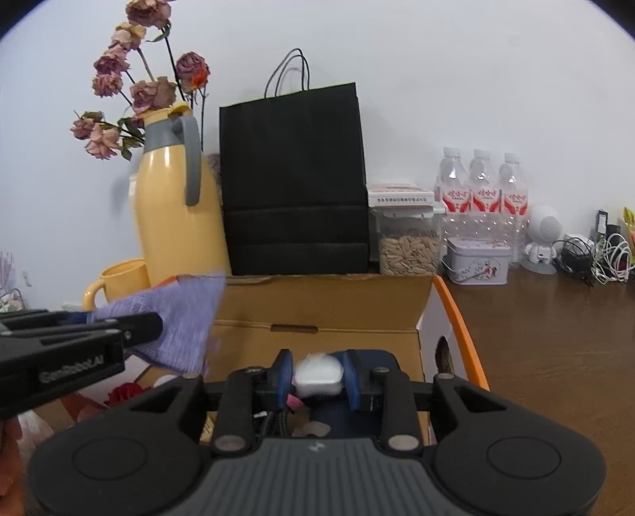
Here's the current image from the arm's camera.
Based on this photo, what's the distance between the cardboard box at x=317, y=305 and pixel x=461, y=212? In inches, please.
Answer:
13.1 in
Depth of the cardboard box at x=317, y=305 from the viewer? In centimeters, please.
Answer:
33.6 cm
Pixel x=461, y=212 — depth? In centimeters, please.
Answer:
47.6 cm
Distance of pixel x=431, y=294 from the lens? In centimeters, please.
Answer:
29.5 cm
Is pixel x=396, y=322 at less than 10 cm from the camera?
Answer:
nope
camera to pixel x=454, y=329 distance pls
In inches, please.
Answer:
8.1 in
